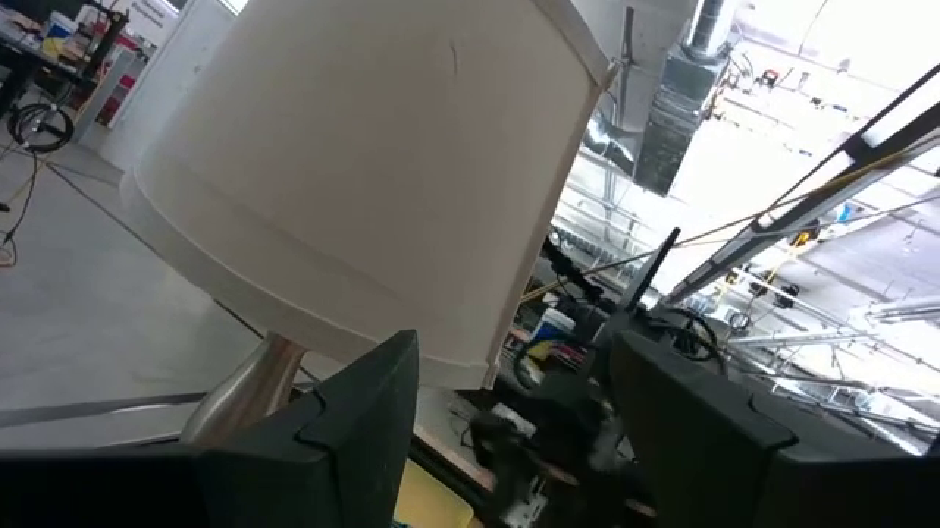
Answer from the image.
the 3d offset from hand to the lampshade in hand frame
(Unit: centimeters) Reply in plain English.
Should be 5.7 cm to the left, 2.2 cm up and 11.2 cm forward.
